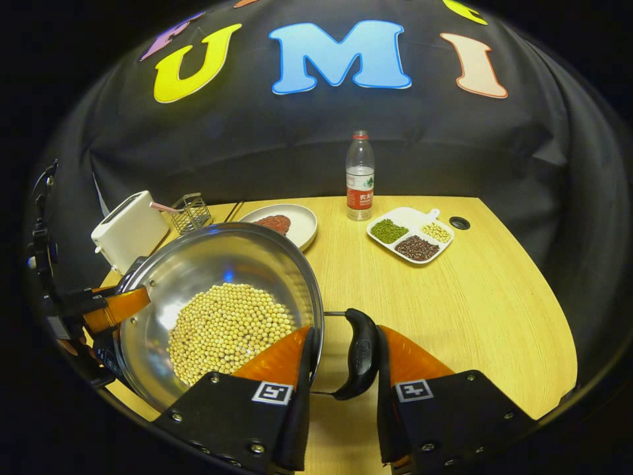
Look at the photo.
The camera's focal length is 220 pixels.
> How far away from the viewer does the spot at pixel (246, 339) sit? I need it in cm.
18.4 cm.
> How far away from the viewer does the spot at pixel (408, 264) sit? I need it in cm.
35.5 cm.
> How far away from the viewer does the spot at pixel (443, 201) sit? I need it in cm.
51.6 cm.
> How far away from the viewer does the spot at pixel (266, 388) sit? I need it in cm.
6.3 cm.
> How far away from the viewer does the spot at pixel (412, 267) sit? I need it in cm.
34.8 cm.
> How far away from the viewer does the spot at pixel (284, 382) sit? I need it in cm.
7.3 cm.
